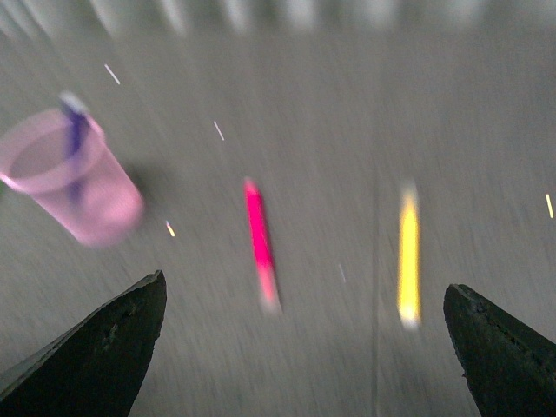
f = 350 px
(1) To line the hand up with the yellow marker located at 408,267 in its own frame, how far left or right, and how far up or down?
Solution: It's 9.2 cm right and 10.0 cm down in the gripper's frame.
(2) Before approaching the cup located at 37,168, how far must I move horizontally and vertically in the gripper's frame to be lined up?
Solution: The alignment correction needed for the cup located at 37,168 in the end effector's frame is 20.0 cm left and 3.7 cm down.
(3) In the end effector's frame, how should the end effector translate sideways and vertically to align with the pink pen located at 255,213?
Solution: To center the pink pen located at 255,213 on the tool axis, the gripper moves 2.8 cm left and 8.0 cm down.
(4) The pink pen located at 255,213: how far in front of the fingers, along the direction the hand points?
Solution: It's 18.2 cm.
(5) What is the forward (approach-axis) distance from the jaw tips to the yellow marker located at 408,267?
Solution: That'd be 13.4 cm.
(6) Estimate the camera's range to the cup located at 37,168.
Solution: It's about 27.3 cm away.
